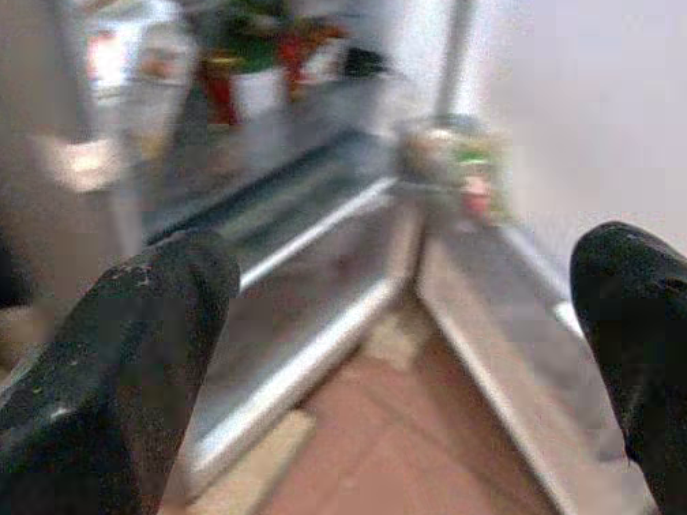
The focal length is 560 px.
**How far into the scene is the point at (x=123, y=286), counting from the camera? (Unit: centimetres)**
7.3 centimetres

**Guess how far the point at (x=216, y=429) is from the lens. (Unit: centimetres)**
76.9 centimetres

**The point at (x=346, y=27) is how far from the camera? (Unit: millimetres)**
769 millimetres

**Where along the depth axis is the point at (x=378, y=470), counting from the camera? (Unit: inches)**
34.3 inches

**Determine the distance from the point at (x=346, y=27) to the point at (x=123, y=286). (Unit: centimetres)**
77.0 centimetres

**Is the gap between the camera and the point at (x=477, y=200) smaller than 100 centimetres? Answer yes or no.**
Yes

